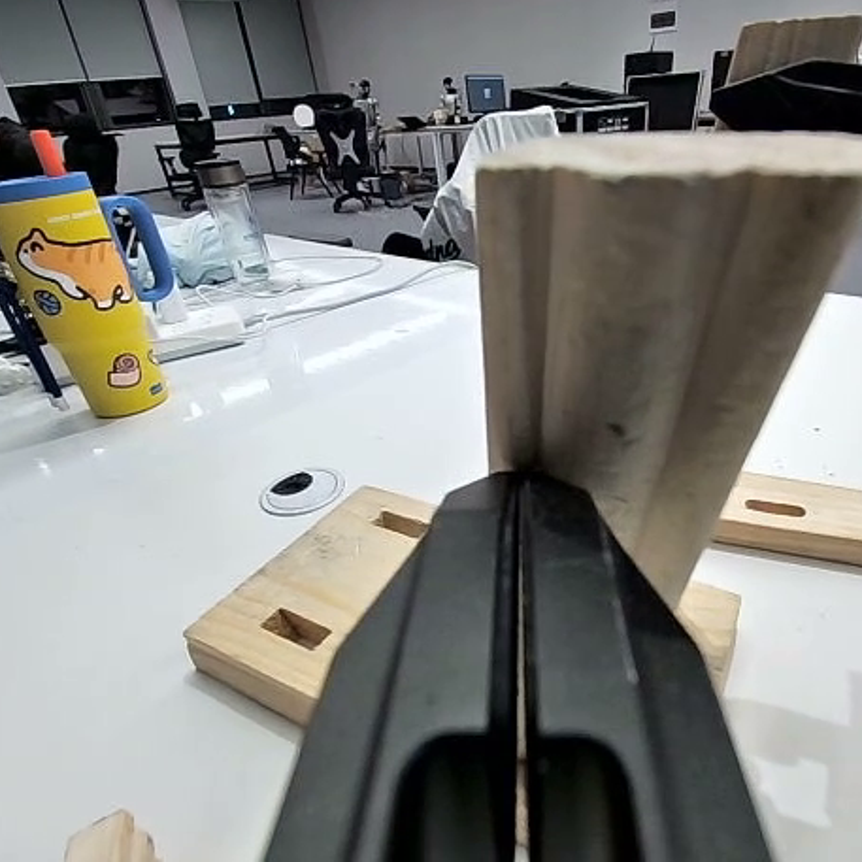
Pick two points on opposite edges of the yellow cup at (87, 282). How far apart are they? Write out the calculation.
Actual size ≈ 13.5 cm
Opposite edges: (32, 314), (161, 242)
Apparent size = √((161 - 32)² + (314 - 242)²) = 148 px
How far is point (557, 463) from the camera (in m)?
0.097
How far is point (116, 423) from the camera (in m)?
0.540
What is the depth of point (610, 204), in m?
0.071
